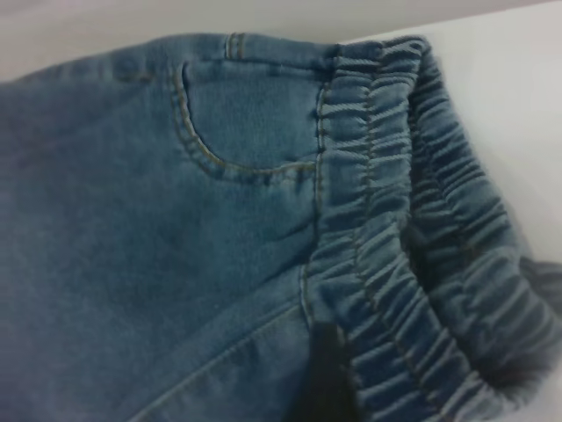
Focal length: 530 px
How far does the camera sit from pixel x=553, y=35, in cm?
The z-distance from the camera to pixel x=553, y=35 is 27.9 cm.
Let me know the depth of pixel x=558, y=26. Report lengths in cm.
The depth of pixel x=558, y=26 is 28.1 cm.
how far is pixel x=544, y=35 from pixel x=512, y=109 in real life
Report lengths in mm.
The actual distance between pixel x=512, y=109 and pixel x=544, y=35 is close to 44 mm.
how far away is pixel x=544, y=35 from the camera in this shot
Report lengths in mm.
The estimated depth of pixel x=544, y=35 from the camera is 281 mm.
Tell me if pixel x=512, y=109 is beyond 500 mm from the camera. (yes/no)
no
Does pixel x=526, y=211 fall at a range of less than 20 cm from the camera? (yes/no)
no
